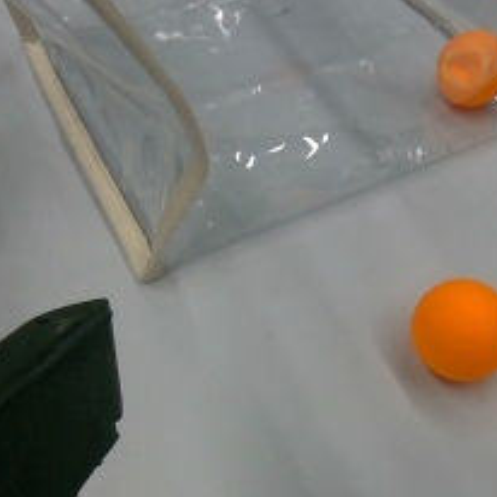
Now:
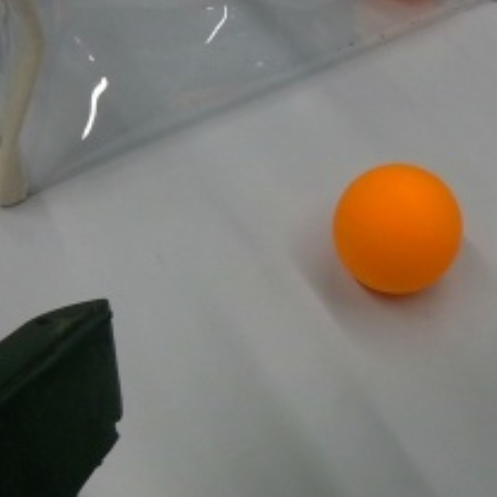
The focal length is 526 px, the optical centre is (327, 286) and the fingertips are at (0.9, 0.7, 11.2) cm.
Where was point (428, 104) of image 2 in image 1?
[485, 213]
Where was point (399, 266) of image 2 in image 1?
[463, 358]
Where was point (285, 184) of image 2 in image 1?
[368, 279]
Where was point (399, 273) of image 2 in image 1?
[462, 364]
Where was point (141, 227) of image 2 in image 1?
[252, 308]
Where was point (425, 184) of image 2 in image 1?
[486, 296]
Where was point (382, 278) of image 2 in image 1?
[449, 367]
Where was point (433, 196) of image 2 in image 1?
[492, 305]
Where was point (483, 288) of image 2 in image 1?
out of view
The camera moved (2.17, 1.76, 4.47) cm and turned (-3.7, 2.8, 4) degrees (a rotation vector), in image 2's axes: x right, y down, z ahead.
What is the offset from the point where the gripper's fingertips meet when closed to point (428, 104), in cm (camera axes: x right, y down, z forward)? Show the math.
Match in image 1: (485, 213)
Lens distortion: small
Corrected for the turn = (485, 213) rotated by (3.7, -2.8, -4) degrees = (452, 169)
Shift in y = 169 − 104 = 65 px
Pixels from centre = 169 − 286 = -117 px
Depth = (focal length × move down − pixels from centre × move ahead) ÷ shift = (526 × 1.76 − (-117) × 4.47) ÷ 65 = (925.76 − (-522.99)) ÷ 65 = 1448.75 ÷ 65 = 22.3 cm
Right of the camera = (x − centre x) × depth ÷ focal length = (428 − 327) × 22.3 ÷ 526 = 4.3 cm
Down from the camera = (y − centre y) × depth ÷ focal length = (104 − 286) × 22.3 ÷ 526 = -7.7 cm
From the fingertips = (right, down, depth) − fingertips = (4.3, -7.7, 22.3) − (0.9, 0.7, 11.2) = (3.4, -8.4, 11.1) cm
Would closing now pinch that exact spot? no
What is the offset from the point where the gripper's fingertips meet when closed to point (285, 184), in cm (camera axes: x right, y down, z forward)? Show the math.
Match in image 1: (368, 279)
Lens distortion: small
Corrected for the turn = (368, 279) rotated by (3.7, -2.8, -4) degrees = (341, 243)
Shift in y = 243 − 184 = 59 px
Pixels from centre = 243 − 286 = -43 px
Depth = (focal length × move down − pixels from centre × move ahead) ÷ shift = (526 × 1.76 − (-43) × 4.47) ÷ 59 = (925.76 − (-192.21)) ÷ 59 = 1117.97 ÷ 59 = 18.9 cm
Right of the camera = (x − centre x) × depth ÷ focal length = (285 − 327) × 18.9 ÷ 526 = -1.5 cm
Down from the camera = (y − centre y) × depth ÷ focal length = (184 − 286) × 18.9 ÷ 526 = -3.7 cm
From the fingertips = (right, down, depth) − fingertips = (-1.5, -3.7, 18.9) − (0.9, 0.7, 11.2) = (-2.4, -4.4, 7.7) cm
Would closing now pinch that exact spot? no
